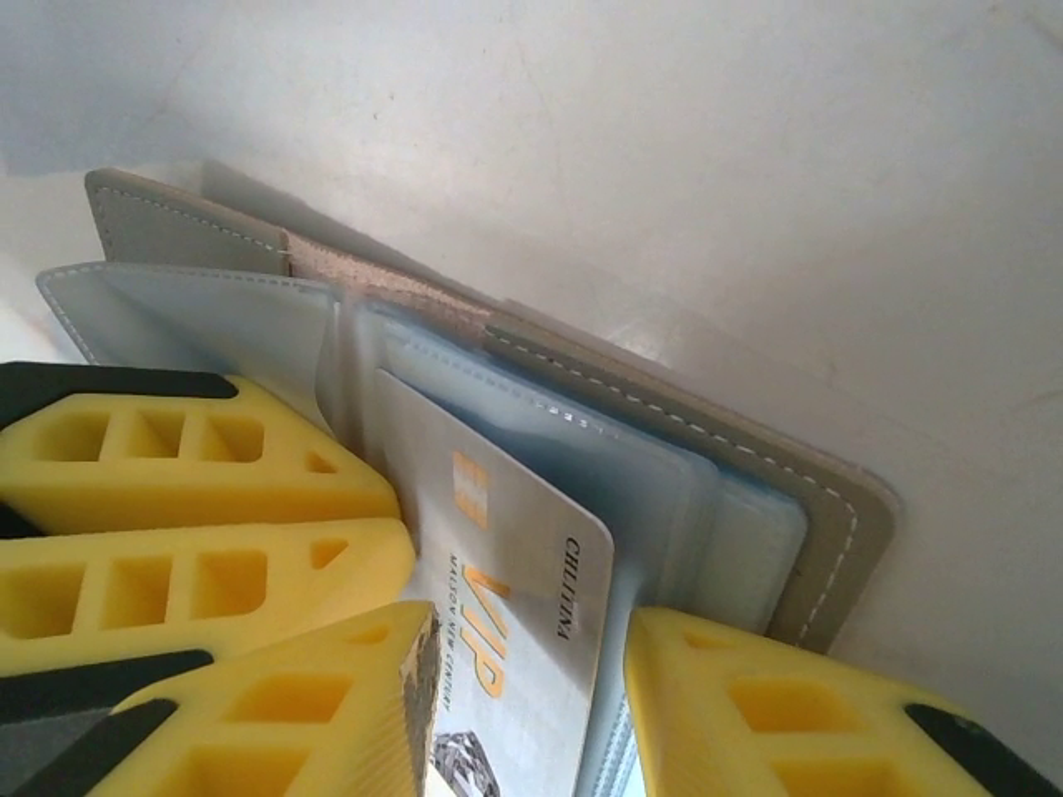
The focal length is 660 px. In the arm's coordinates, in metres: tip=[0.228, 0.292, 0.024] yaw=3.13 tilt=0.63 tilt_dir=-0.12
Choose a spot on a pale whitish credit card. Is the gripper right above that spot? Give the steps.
Pale whitish credit card: pixel (515, 565)
Spot straight below the gripper: (551, 617)
Offset right in the picture: about -0.007 m
Offset up in the picture: about 0.006 m
Picture right, in the arm's axes = (cos(yaw), sin(yaw)) = (cos(3.13), sin(3.13)) = (-1.000, 0.012)
Picture up, in the arm's axes = (-sin(yaw), cos(yaw)) = (-0.012, -1.000)
Move = offset right * picture right + offset up * picture up = -0.007 * (-1.000, 0.012) + 0.006 * (-0.012, -1.000) = (0.007, -0.006) m
Goal = tip + move = (0.228, 0.292) + (0.007, -0.006) = (0.235, 0.286) m
Length of the move = sqrt(0.007^2 + (-0.006)^2) = 0.009 m
Lined up (within 0.02 m)? 0.009 < 0.02, so yes
